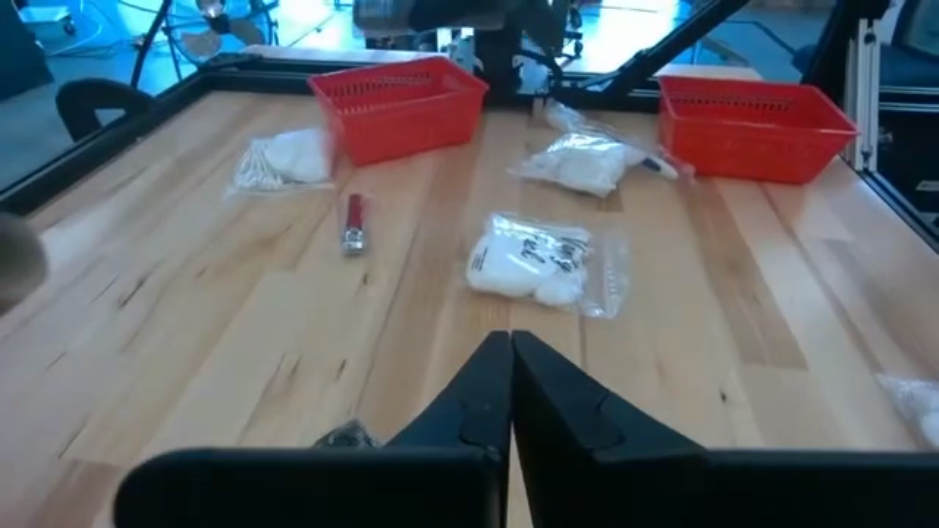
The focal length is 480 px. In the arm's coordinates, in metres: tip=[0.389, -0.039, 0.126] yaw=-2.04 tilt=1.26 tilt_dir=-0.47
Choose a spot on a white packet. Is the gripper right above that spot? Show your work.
White packet: at (552, 263)
Where the gripper would land: below the picture
Gap right in the picture ≈ 0.042 m
Gap up in the picture ≈ 0.180 m
Picture right, in the arm's axes = (cos(yaw), sin(yaw)) = (cos(-2.04), sin(-2.04)) = (-0.452, -0.892)
Picture up, in the arm's axes = (-sin(yaw), cos(yaw)) = (0.892, -0.452)
Move = gap right × picture right + gap up × picture up = 0.042 × (-0.452, -0.892) + 0.180 × (0.892, -0.452) = (0.142, -0.119) m
Goal = tip + move = (0.389, -0.039) + (0.142, -0.119) = (0.531, -0.158) m
Distance to move = √(0.142² + (-0.119)²) = 0.185 m
Lined up (within 0.02 m)? 0.185 ≥ 0.02, so no
